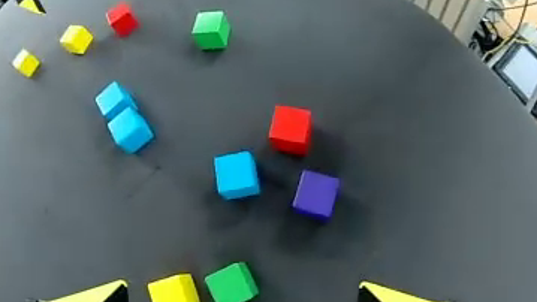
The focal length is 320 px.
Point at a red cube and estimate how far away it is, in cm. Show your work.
Location: (289, 136)
Endpoints: (270, 126), (310, 134)
Size in the image = √((310 − 270)² + (134 − 126)²) = 41 px
Actual size ≈ 3.3 cm
Depth = focal length × actual size ÷ size in the image = 320 × 3.3 ÷ 41 = 25.8 cm
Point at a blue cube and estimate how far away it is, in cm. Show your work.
Location: (235, 169)
Endpoints: (232, 154), (240, 197)
Size in the image = √((240 − 232)² + (197 − 154)²) = 44 px
Actual size ≈ 3.6 cm
Depth = focal length × actual size ÷ size in the image = 320 × 3.6 ÷ 44 = 26.2 cm
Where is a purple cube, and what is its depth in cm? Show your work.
Location: (314, 196)
Endpoints: (310, 214), (321, 175)
Size in the image = √((321 − 310)² + (214 − 175)²) = 41 px
Actual size ≈ 3.1 cm
Depth = focal length × actual size ÷ size in the image = 320 × 3.1 ÷ 41 = 24.2 cm
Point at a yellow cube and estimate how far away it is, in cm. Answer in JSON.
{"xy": [172, 293], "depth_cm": 23.9}
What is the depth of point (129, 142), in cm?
29.6
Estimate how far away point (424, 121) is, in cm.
25.9
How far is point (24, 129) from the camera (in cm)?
37.3
